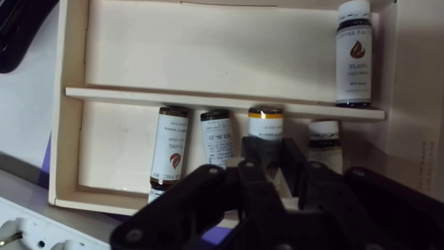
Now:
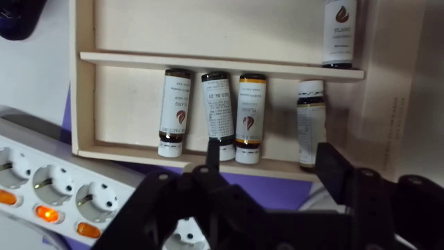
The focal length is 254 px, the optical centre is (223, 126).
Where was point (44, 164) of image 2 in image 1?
[13, 217]
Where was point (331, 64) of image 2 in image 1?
[347, 103]
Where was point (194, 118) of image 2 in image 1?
[191, 162]
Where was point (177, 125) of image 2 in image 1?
[170, 170]
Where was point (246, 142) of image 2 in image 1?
hidden
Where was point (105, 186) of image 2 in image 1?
[83, 245]
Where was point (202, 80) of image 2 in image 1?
[201, 119]
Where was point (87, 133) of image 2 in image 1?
[67, 178]
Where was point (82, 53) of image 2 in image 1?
[67, 89]
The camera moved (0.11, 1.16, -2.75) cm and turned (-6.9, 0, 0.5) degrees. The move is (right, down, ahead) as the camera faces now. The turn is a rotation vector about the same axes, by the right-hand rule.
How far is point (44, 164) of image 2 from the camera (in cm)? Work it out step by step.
In image 1: (13, 217)
Lens distortion: small
Corrected for the turn = (13, 217) rotated by (6.9, 0, -0.5) degrees = (21, 185)
Shift in x = 21 − 44 = -23 px
Pixels from centre = 21 − 223 = -202 px
Depth = (focal length × move right − pixels from centre × move ahead) ÷ shift = (254 × 0.11 − (-202) × (-2.75)) ÷ (-23) = (27.94 − 555.5) ÷ (-23) = -527.56 ÷ (-23) = 22.9 cm
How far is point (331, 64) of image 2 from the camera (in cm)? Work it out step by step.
In image 1: (347, 103)
Lens distortion: small
Corrected for the turn = (347, 103) rotated by (6.9, 0, -0.5) degrees = (349, 71)
Shift in x = 349 − 331 = 18 px
Pixels from centre = 349 − 223 = 126 px
Depth = (focal length × move right − pixels from centre × move ahead) ÷ shift = (254 × 0.11 − 126 × (-2.75)) ÷ 18 = (27.94 − (-346.5)) ÷ 18 = 374.44 ÷ 18 = 20.8 cm
